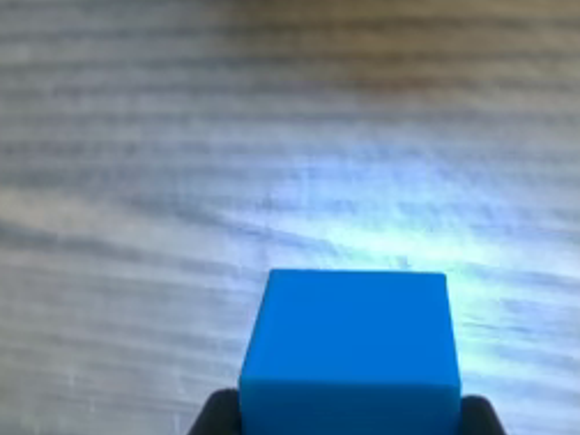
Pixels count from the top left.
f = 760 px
camera depth of the spot at pixel 454,229 (metres): 0.188
estimated depth of the spot at pixel 360,153 (metres): 0.187
the blue cube at 353,397 depth (metres): 0.085
